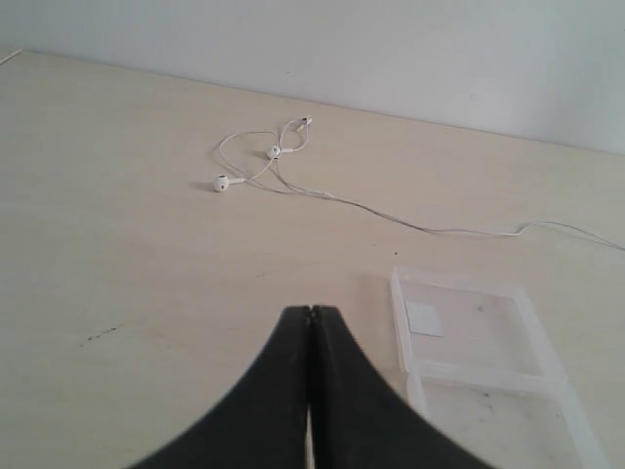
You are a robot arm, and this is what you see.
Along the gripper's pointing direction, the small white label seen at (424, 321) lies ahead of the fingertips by 23.0 centimetres.
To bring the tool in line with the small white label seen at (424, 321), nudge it right.
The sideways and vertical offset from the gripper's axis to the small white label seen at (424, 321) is 8.9 centimetres right and 14.5 centimetres down.
